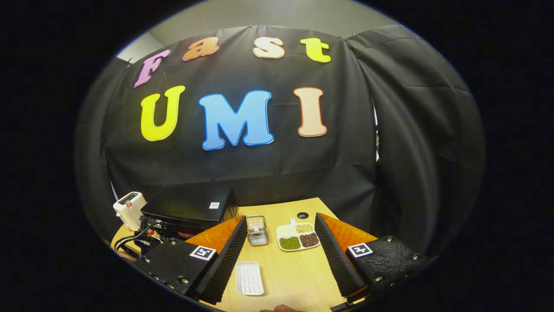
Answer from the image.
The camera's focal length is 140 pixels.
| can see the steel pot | N |
| distance the dish at (298, 237) to pixel (345, 122) | 66 cm |
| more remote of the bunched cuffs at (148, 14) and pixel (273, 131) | Not in frame |
